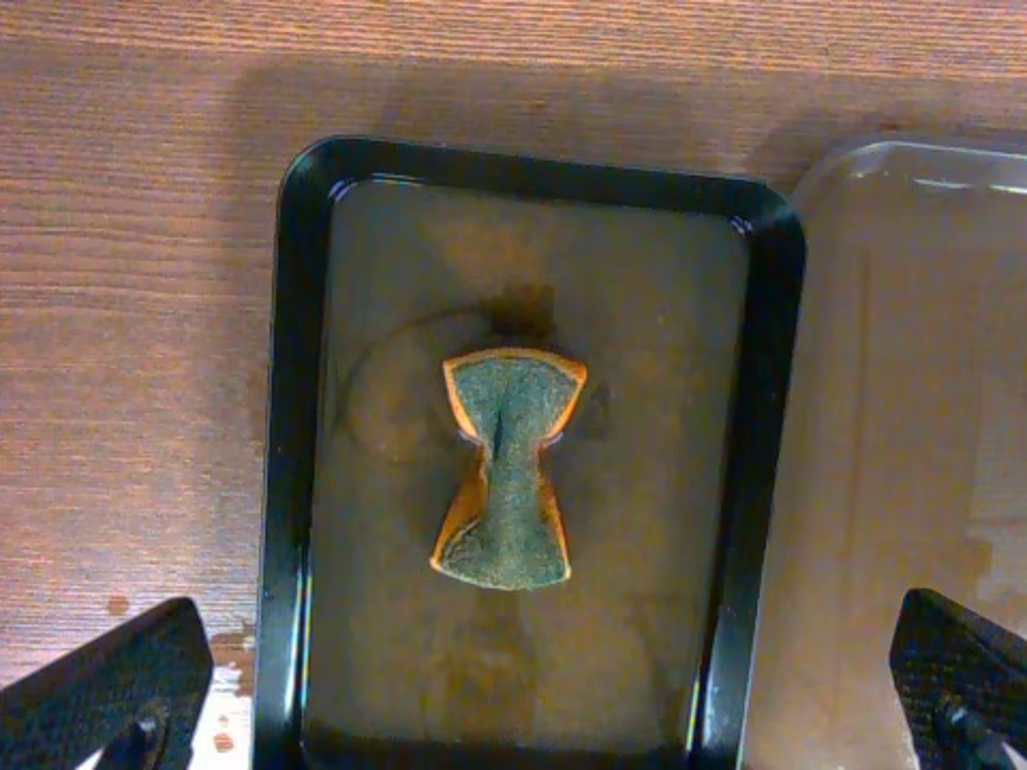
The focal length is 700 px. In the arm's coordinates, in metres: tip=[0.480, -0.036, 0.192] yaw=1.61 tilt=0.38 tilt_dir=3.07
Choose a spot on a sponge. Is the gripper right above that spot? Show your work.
Sponge: pixel (514, 386)
Spot straight below the gripper: (533, 441)
Offset right in the image ≈ -0.007 m
Offset up in the image ≈ 0.020 m
Image right, in the arm's axes = (cos(yaw), sin(yaw)) = (cos(1.61), sin(1.61)) = (-0.039, 0.999)
Image up, in the arm's axes = (-sin(yaw), cos(yaw)) = (-0.999, -0.039)
Move = offset right * image right + offset up * image up = -0.007 * (-0.039, 0.999) + 0.020 * (-0.999, -0.039) = (-0.020, -0.008) m
Goal = tip + move = (0.480, -0.036) + (-0.020, -0.008) = (0.460, -0.044) m
Length of the move = sqrt((-0.020)^2 + (-0.008)^2) = 0.022 m
Lined up (within 0.02 m)? 0.022 >= 0.02, so no
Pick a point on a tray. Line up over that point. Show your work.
Tray: pixel (662, 244)
Spot straight below the gripper: (533, 441)
Offset right in the image ≈ 0.053 m
Offset up in the image ≈ 0.078 m
Image right, in the arm's axes = (cos(yaw), sin(yaw)) = (cos(1.61), sin(1.61)) = (-0.039, 0.999)
Image up, in the arm's axes = (-sin(yaw), cos(yaw)) = (-0.999, -0.039)
Move = offset right * image right + offset up * image up = 0.053 * (-0.039, 0.999) + 0.078 * (-0.999, -0.039) = (-0.080, 0.050) m
Goal = tip + move = (0.480, -0.036) + (-0.080, 0.050) = (0.400, 0.014) m
Length of the move = sqrt((-0.080)^2 + 0.050^2) = 0.094 m
Lined up before the move (within 0.02 m)? 0.094 >= 0.02, so no
